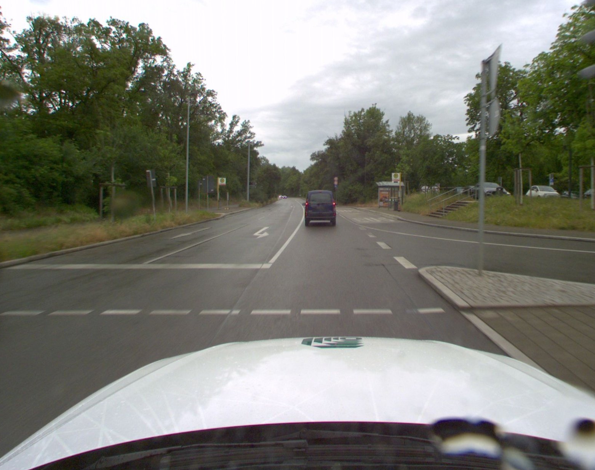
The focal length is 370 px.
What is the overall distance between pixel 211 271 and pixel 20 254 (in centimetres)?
304

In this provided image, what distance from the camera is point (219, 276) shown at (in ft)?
24.0

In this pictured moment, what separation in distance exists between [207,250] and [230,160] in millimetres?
64357

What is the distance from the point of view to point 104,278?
7561 millimetres

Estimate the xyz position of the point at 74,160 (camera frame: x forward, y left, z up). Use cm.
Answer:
(2386, 1378, 462)

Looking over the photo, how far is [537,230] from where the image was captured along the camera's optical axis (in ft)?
42.8

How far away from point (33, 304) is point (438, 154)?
25904 millimetres

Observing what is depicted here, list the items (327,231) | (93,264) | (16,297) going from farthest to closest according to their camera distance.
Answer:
(327,231) > (93,264) > (16,297)

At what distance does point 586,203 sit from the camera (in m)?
17.1

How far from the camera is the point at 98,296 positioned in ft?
20.3

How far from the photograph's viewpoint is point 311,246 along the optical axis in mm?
11121

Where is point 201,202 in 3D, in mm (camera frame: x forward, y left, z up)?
(44322, 11097, 3910)

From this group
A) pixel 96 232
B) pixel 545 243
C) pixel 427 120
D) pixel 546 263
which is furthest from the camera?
pixel 427 120

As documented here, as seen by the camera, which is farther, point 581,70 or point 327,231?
point 327,231

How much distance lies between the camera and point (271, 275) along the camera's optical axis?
285 inches

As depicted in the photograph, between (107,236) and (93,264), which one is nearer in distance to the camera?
(93,264)

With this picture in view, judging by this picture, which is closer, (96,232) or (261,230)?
(96,232)

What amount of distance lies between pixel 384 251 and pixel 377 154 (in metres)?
42.0

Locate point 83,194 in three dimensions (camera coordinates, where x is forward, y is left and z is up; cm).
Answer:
(2632, 1444, 284)

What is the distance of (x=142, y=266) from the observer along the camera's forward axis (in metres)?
8.60

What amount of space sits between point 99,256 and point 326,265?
6149 mm

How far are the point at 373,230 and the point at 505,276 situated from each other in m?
9.64

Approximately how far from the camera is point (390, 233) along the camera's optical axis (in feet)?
46.2
